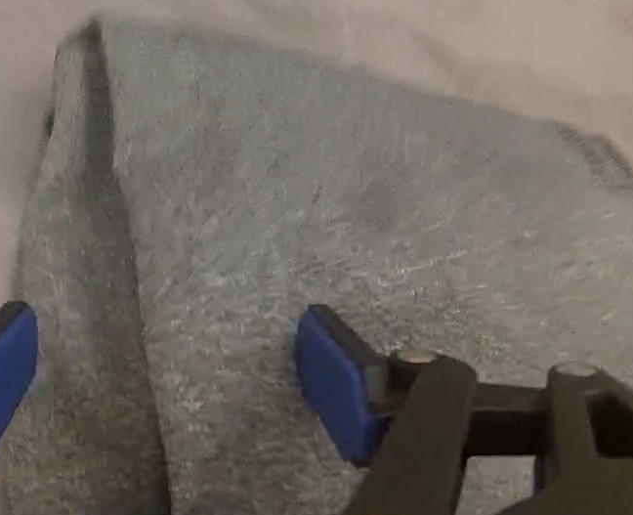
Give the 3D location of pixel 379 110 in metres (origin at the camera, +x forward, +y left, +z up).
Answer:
(0.238, -0.021, 0.048)

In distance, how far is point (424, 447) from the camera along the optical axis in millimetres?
84

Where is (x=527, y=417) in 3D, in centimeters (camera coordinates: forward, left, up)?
(9.8, -3.0, -2.3)

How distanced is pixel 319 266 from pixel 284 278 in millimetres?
12

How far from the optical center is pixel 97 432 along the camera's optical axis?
144 mm

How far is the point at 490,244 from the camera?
0.222 m

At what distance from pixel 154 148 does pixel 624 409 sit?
0.448ft

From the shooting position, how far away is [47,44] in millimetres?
265

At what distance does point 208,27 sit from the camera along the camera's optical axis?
31.2 centimetres

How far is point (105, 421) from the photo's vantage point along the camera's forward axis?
0.477 feet

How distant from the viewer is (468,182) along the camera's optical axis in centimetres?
23.5

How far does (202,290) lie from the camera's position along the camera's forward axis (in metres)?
0.165

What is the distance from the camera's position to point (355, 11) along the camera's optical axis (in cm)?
37.3

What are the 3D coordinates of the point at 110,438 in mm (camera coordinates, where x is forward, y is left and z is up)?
(145, 41, -38)

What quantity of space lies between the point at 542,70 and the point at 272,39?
18.8cm
